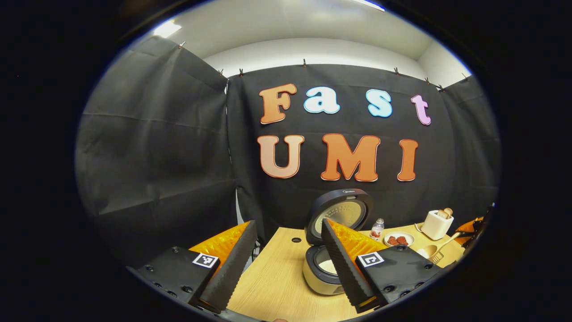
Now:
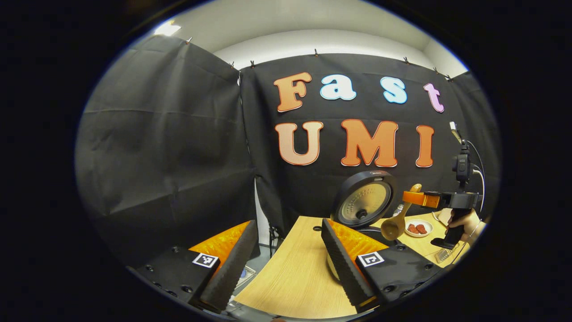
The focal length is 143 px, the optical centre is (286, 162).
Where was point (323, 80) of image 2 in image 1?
[308, 92]
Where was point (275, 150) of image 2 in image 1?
[256, 161]
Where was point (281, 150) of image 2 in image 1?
[262, 162]
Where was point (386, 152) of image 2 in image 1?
[367, 167]
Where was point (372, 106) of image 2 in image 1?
[355, 120]
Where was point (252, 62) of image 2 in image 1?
[241, 71]
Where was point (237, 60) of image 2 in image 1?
[227, 68]
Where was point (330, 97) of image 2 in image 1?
[313, 110]
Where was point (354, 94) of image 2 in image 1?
[337, 107]
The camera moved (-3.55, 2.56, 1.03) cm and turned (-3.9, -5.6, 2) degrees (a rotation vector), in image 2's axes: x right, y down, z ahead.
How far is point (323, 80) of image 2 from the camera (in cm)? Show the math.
Same point in image 1: (308, 92)
Lens distortion: too large to triangulate
Depth ≈ 75.5 cm
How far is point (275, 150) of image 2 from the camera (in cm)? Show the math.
Same point in image 1: (256, 161)
Lens distortion: small
With the camera's turn undone = (256, 161) rotated by (3.9, 5.6, -2) degrees = (270, 152)
Shift in x = 270 - 275 = -5 px, too small to triangulate
Depth ≈ 96.4 cm
